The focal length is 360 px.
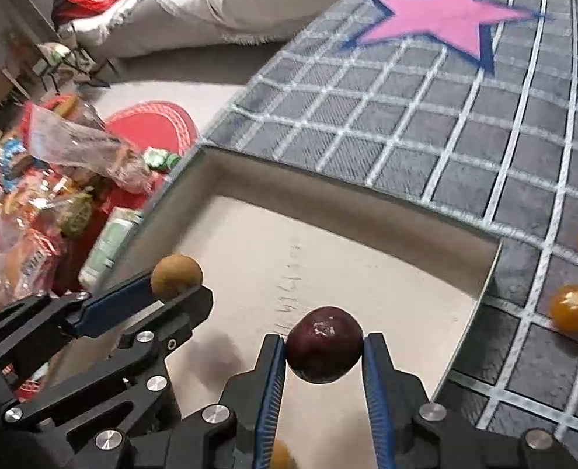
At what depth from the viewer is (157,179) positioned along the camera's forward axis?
0.650 metres

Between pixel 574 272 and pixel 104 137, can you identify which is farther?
pixel 104 137

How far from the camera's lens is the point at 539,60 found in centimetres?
22.8

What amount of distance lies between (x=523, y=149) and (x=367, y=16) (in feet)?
0.814

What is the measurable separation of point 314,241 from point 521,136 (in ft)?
0.516

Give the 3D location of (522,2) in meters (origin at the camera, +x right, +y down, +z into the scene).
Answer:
(0.254, -0.271, 0.279)

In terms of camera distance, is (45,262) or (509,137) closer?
(509,137)

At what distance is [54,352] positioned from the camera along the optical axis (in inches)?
5.50

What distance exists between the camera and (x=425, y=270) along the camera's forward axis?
17.8cm

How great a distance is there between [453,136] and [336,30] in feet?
0.670

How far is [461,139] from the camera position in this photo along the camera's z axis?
215 mm

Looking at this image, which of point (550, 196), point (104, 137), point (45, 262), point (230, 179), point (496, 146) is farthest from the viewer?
point (104, 137)

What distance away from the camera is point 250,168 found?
23.8 centimetres

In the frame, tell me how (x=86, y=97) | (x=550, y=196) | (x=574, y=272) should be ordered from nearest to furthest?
1. (x=574, y=272)
2. (x=550, y=196)
3. (x=86, y=97)

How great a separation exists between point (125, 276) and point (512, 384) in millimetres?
242

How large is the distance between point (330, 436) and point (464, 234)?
0.382ft

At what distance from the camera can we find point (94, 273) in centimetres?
49.4

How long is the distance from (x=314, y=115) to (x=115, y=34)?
82.08 inches

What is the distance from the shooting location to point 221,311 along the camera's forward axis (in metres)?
0.212

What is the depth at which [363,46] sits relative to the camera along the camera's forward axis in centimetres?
31.0

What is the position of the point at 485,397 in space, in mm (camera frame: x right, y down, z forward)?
(90, 75, 136)

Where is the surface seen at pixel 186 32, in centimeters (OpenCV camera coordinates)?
(-47.8, -91.2, 139.9)

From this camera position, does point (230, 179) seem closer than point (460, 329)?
No
